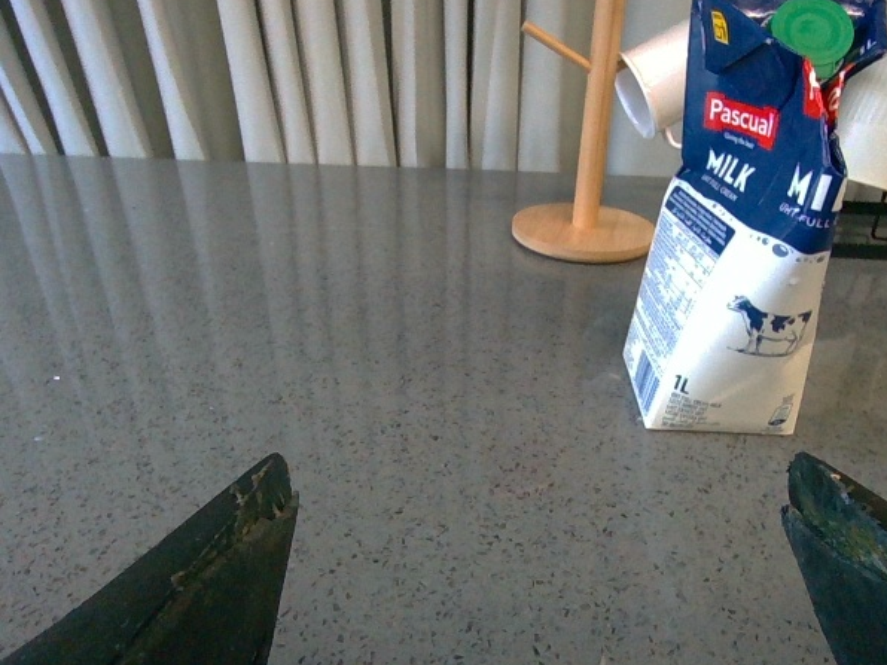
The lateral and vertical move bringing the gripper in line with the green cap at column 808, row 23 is 11.3 cm to the right and 6.2 cm up.
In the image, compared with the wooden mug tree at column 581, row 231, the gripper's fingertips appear lower.
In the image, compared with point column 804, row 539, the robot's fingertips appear higher.
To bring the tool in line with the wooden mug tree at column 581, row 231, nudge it right.
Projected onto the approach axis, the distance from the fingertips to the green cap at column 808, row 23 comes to 16.7 cm.
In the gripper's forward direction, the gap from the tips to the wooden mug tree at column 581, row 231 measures 41.0 cm.
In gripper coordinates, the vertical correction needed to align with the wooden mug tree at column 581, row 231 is 10.6 cm down.
